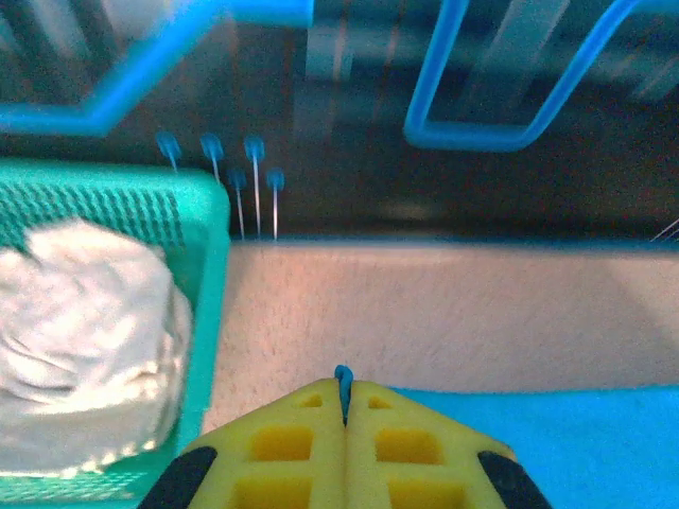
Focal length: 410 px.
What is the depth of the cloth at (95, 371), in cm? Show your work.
Real size ~ 20.6 cm
Edges: (95, 226), (95, 469)
Apparent size = 469 - 226 = 243 px
Depth = focal length * real size / apparent size = 410 * 20.6 / 243 = 34.8 cm
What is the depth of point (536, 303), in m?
0.468
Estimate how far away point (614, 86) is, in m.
0.337
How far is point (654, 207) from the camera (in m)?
0.488
